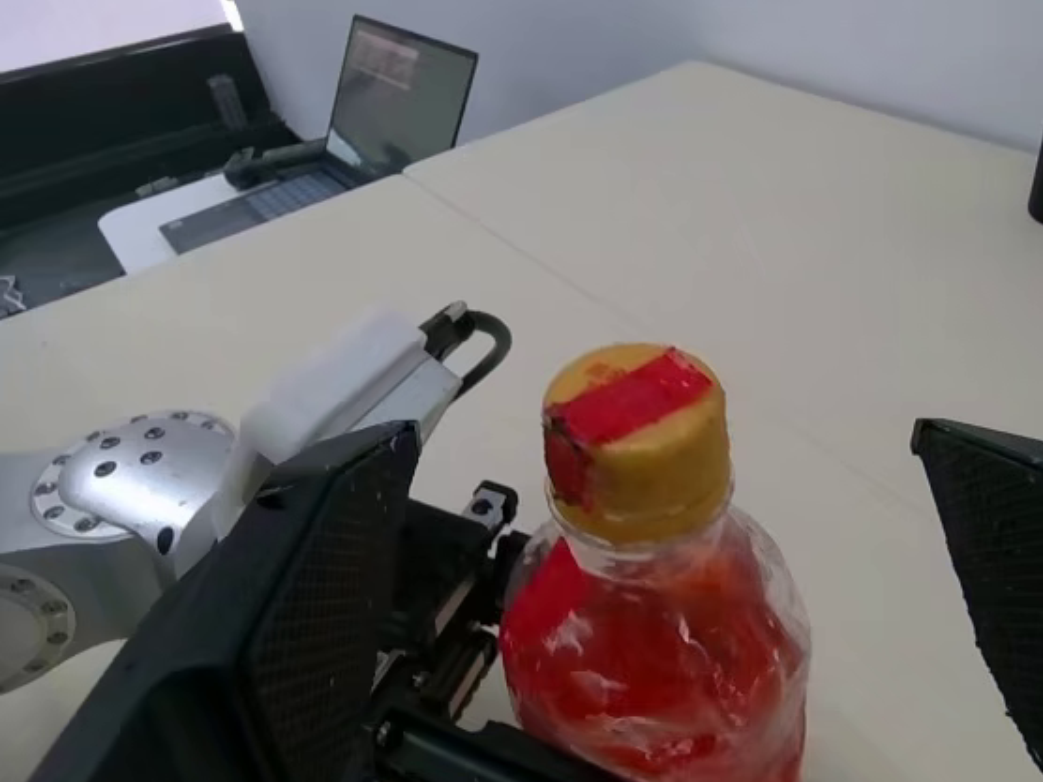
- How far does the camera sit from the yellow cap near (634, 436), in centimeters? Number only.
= 10.5
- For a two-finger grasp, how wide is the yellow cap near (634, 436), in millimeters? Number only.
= 27
